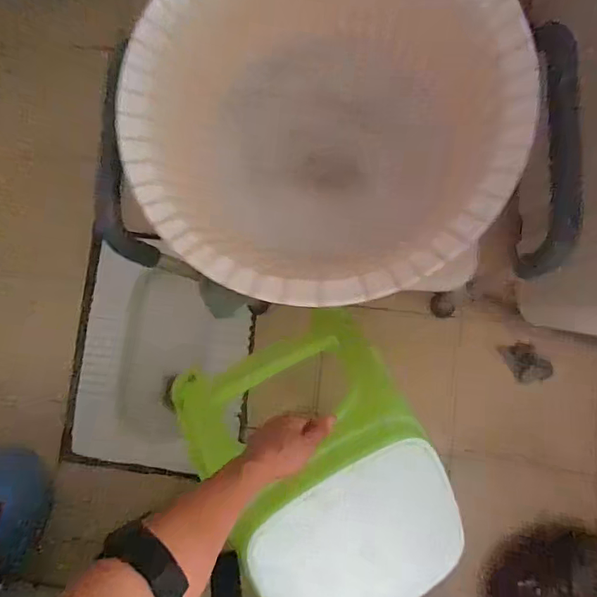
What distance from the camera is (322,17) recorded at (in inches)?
20.25

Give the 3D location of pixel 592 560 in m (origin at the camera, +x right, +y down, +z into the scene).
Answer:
(0.593, 0.526, 0.914)

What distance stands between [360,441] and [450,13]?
486 mm

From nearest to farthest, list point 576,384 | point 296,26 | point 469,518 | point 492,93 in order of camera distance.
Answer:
point 492,93 → point 296,26 → point 576,384 → point 469,518

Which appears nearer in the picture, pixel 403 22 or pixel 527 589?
pixel 403 22

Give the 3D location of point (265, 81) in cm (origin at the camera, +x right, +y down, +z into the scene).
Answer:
(-4.2, -27.5, 54.5)

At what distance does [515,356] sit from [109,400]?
0.912 meters

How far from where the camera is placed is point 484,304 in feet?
3.097

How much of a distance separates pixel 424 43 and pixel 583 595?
1063 mm

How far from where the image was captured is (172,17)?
488 millimetres

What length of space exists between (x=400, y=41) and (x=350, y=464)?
0.487 metres

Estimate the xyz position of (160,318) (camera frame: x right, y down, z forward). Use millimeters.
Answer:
(-341, 47, 1120)

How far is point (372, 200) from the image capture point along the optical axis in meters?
0.562

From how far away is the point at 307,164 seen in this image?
57.6 centimetres

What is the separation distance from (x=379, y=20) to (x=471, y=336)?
0.683 metres

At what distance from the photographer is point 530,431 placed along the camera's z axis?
0.971 metres

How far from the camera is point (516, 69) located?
429mm

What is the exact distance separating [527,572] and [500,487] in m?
0.163

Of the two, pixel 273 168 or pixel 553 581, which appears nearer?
pixel 273 168

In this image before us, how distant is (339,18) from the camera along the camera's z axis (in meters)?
0.513

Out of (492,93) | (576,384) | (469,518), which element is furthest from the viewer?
(469,518)

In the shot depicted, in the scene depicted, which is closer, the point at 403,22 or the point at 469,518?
the point at 403,22

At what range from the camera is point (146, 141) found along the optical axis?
20.00 inches
